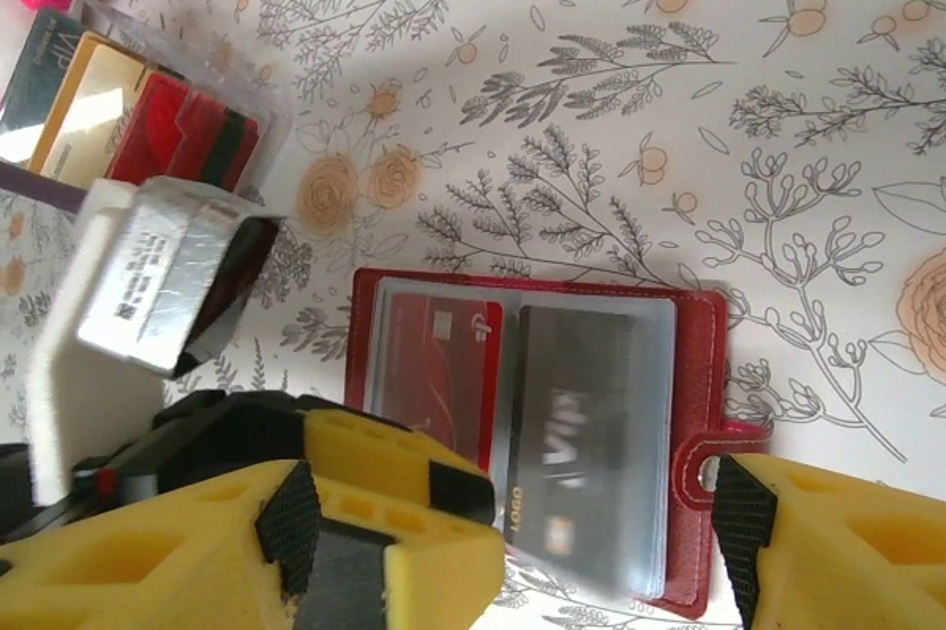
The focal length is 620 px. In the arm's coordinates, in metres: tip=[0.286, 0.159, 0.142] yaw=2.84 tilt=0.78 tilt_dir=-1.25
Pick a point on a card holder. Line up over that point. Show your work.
Card holder: at (700, 378)
Where the gripper would land: (705, 413)
Error right in the picture ≈ -0.001 m
Error up in the picture ≈ 0.011 m
Picture right, in the arm's axes = (cos(yaw), sin(yaw)) = (cos(2.84), sin(2.84)) = (-0.955, 0.297)
Picture up, in the arm's axes = (-sin(yaw), cos(yaw)) = (-0.297, -0.955)
Move = error right × picture right + error up × picture up = -0.001 × (-0.955, 0.297) + 0.011 × (-0.297, -0.955) = (-0.002, -0.011) m
New position = tip + move = (0.286, 0.159) + (-0.002, -0.011) = (0.284, 0.148) m
Distance to move = √((-0.002)² + (-0.011)²) = 0.011 m
Lined up already (within 0.02 m)? 0.011 < 0.02, so yes
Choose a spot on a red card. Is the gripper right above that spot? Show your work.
Red card: at (442, 378)
Where the gripper would land: (705, 413)
Error right in the picture ≈ -0.100 m
Error up in the picture ≈ 0.011 m
Picture right, in the arm's axes = (cos(yaw), sin(yaw)) = (cos(2.84), sin(2.84)) = (-0.955, 0.297)
Picture up, in the arm's axes = (-sin(yaw), cos(yaw)) = (-0.297, -0.955)
Move = error right × picture right + error up × picture up = -0.100 × (-0.955, 0.297) + 0.011 × (-0.297, -0.955) = (0.092, -0.040) m
New position = tip + move = (0.286, 0.159) + (0.092, -0.040) = (0.378, 0.119) m
Distance to move = √(0.092² + (-0.040)²) = 0.100 m
Lined up (within 0.02 m)? 0.100 ≥ 0.02, so no
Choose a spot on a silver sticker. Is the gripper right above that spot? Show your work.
Silver sticker: at (158, 286)
Where the gripper would land: (705, 413)
Error right in the picture ≈ -0.085 m
Error up in the picture ≈ 0.035 m
Picture right, in the arm's axes = (cos(yaw), sin(yaw)) = (cos(2.84), sin(2.84)) = (-0.955, 0.297)
Picture up, in the arm's axes = (-sin(yaw), cos(yaw)) = (-0.297, -0.955)
Move = error right × picture right + error up × picture up = -0.085 × (-0.955, 0.297) + 0.035 × (-0.297, -0.955) = (0.071, -0.059) m
New position = tip + move = (0.286, 0.159) + (0.071, -0.059) = (0.357, 0.100) m
Distance to move = √(0.071² + (-0.059)²) = 0.092 m
Lined up (within 0.02 m)? 0.092 ≥ 0.02, so no
